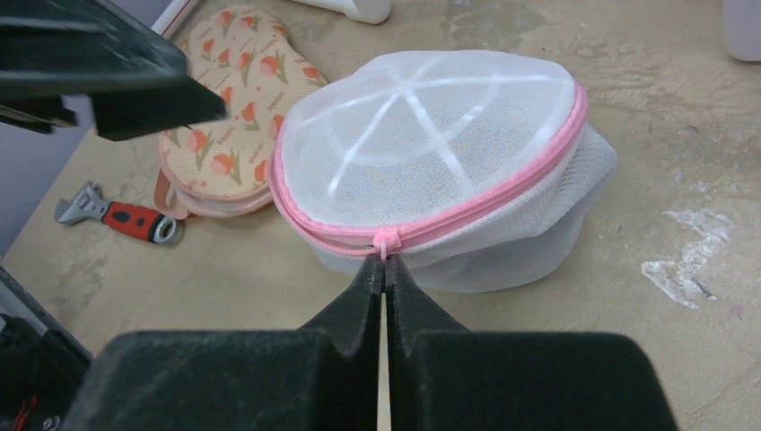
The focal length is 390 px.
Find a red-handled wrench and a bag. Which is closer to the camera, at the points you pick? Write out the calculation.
Red-handled wrench: at (135, 220), depth ≈ 42.7 cm
Bag: at (442, 165), depth ≈ 15.3 cm
Comparison: 15.3 < 42.7
Closer to the camera: bag
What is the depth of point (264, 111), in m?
0.38
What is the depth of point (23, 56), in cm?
14.8
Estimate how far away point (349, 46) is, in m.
0.41
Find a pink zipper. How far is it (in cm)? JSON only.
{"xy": [410, 233], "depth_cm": 14.3}
